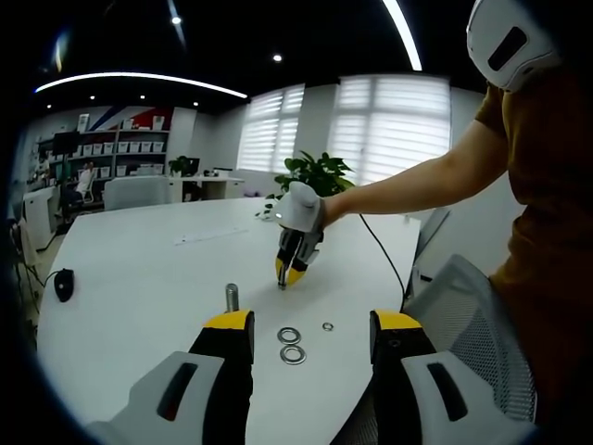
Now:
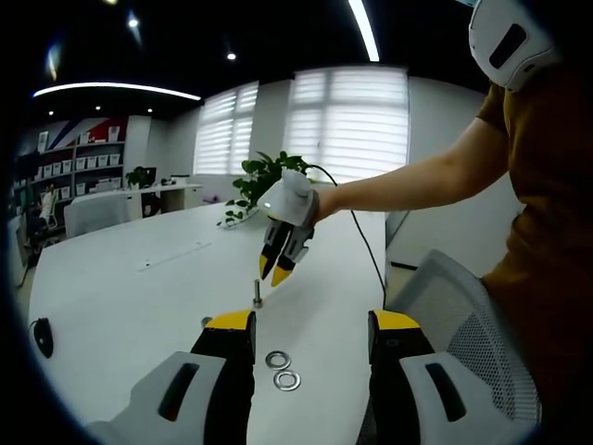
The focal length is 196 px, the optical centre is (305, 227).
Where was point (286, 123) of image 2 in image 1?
[331, 127]
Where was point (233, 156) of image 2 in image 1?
[277, 154]
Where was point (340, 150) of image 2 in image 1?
[383, 157]
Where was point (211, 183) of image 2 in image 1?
[254, 178]
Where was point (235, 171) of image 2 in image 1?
[279, 169]
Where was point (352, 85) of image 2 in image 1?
[396, 94]
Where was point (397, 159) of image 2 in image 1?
hidden
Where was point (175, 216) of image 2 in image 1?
[214, 203]
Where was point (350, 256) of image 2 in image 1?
[379, 258]
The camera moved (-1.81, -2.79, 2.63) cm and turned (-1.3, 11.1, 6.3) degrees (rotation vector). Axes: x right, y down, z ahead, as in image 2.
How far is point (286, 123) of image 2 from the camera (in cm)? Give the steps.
Match in image 1: (331, 127)
Lens distortion: too large to triangulate
Depth ≈ 262.5 cm
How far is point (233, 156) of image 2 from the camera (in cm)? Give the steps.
Match in image 1: (277, 154)
Lens distortion: too large to triangulate
Depth ≈ 323.3 cm
